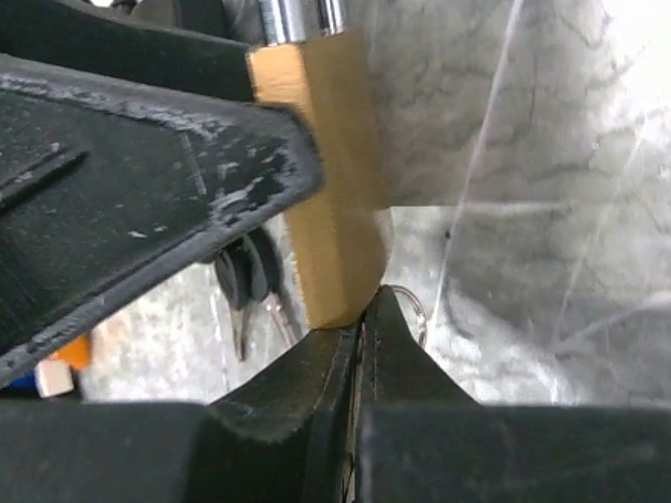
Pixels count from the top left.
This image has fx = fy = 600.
[request] The spot at pixel x=280, y=283 vs the spot at pixel x=451, y=390: is the first one nearer the camera?
[reply] no
[request] Measure how far the spot at pixel x=575, y=266 and the spot at pixel x=280, y=283 are from each other. In centimeters, please. Digits only.
[reply] 12.7
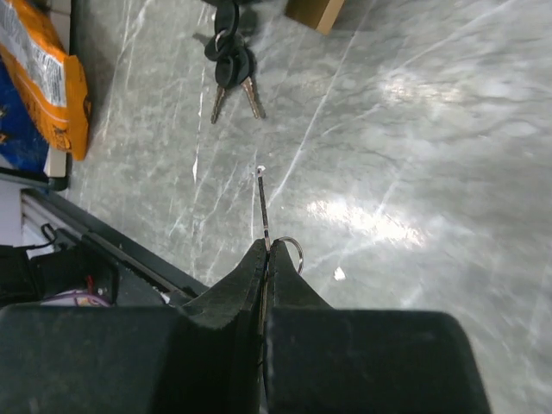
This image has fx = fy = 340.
[request] The spot at pixel x=16, y=148 vs the spot at pixel x=431, y=101: is the first one nearer the camera?
[reply] no
[request] Measure how far the spot at pixel x=156, y=185 and the spot at pixel x=66, y=296 are from each other. In centimeters, please. Digits only.
[reply] 24.9
